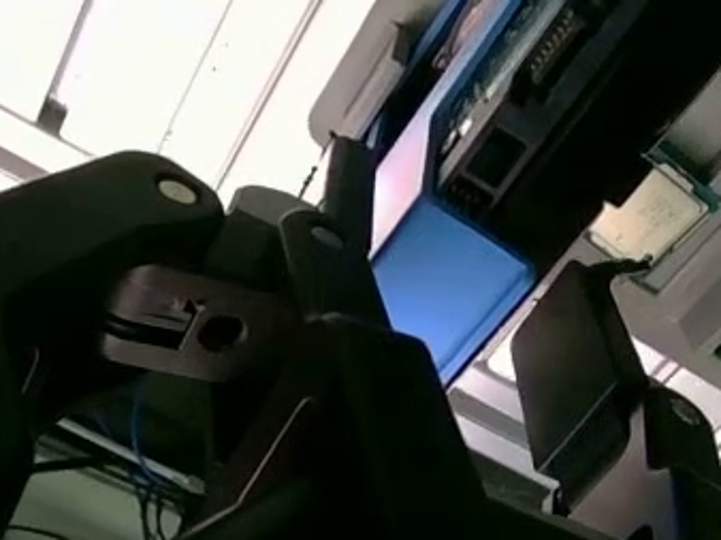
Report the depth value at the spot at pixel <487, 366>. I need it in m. 0.327 m
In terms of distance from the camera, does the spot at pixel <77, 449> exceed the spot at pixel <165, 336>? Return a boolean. true
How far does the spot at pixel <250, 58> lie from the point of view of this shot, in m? 0.277 m
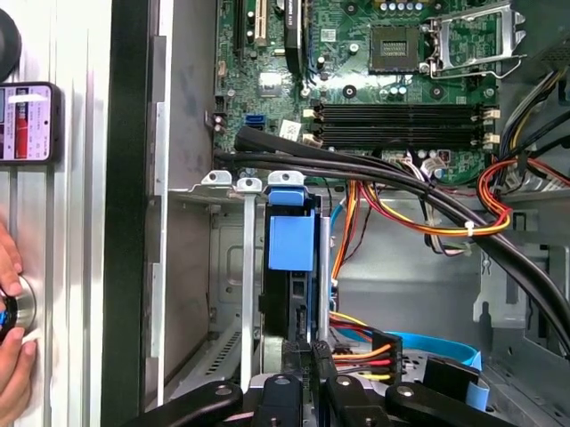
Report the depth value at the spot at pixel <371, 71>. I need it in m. 0.306 m
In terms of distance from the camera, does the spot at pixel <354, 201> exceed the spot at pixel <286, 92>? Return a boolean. false
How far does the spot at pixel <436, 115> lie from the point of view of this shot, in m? 0.297 m
